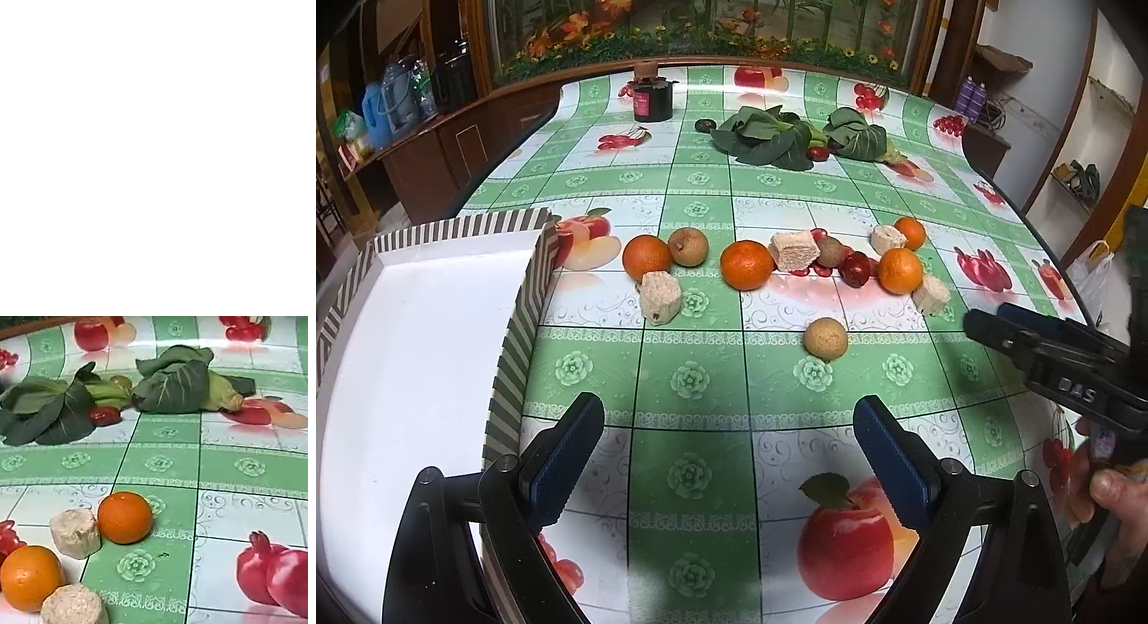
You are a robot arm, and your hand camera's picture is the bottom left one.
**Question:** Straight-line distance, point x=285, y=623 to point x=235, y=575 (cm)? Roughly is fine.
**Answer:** 4 cm

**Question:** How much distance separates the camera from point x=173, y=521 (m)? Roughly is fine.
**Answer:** 0.22 m

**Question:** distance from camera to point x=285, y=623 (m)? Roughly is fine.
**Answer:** 0.16 m

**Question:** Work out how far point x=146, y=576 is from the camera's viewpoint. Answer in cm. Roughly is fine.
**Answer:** 18 cm

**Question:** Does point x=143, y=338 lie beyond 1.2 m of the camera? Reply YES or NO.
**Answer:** NO

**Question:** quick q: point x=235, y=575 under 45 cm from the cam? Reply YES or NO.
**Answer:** YES

